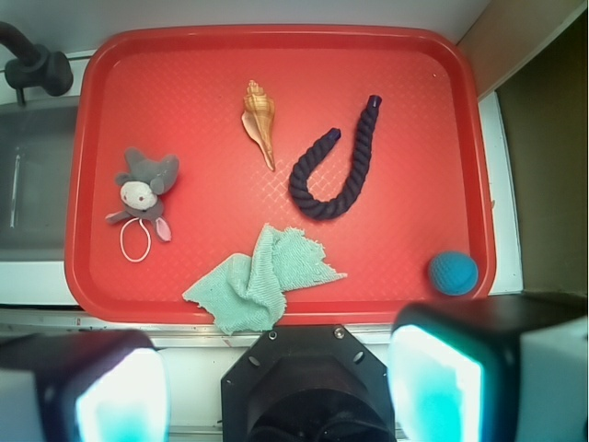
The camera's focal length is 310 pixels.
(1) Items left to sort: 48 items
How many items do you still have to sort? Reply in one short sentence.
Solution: I have 48 items left to sort.
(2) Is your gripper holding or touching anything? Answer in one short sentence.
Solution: No, my gripper isn't holding or touching anything.
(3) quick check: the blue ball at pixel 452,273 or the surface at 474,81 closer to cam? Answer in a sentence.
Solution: It's the blue ball at pixel 452,273.
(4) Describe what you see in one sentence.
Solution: A red tray holds a grey plush toy, a spiral shell, a dark blue rope, a pale green cloth and a blue ball, with a gripper at the bottom of the view.
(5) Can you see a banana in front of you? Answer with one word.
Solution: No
